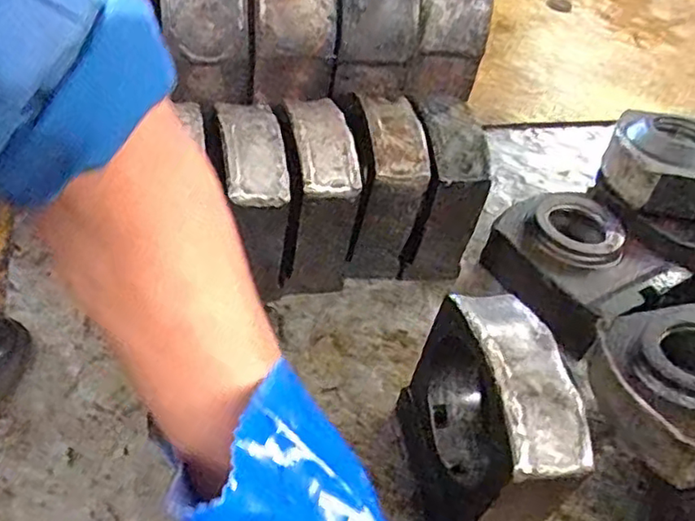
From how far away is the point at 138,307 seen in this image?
292 mm

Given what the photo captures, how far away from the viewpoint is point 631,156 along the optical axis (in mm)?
797

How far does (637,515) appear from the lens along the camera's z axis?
0.608 m

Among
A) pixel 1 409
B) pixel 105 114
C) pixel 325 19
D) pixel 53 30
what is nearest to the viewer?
pixel 53 30

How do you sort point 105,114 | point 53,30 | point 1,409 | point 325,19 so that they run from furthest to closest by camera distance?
point 325,19 → point 1,409 → point 105,114 → point 53,30

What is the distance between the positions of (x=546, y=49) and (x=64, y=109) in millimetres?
1058

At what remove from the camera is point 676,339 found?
0.632 meters

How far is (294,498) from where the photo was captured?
0.269m

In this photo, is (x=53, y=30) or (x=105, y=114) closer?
(x=53, y=30)

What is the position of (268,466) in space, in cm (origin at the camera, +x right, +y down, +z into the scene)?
(-3.4, 8.8, 26.4)

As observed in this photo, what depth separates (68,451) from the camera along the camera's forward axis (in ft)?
1.794

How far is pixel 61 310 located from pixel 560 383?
0.496 meters

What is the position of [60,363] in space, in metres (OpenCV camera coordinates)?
(-0.290, 0.104, 0.605)

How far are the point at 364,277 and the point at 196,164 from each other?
1.473 ft

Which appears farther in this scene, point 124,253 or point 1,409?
point 1,409

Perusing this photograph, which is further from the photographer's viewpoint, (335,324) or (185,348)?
(335,324)

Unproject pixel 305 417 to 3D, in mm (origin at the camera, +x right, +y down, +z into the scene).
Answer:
(-21, 76, 300)

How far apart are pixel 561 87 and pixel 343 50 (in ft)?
1.845

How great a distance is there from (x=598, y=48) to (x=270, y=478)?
115.3cm

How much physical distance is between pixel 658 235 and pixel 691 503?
347mm

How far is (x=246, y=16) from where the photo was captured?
0.658 metres

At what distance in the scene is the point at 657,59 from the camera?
4.107 feet

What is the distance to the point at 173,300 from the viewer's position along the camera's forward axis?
0.292 m
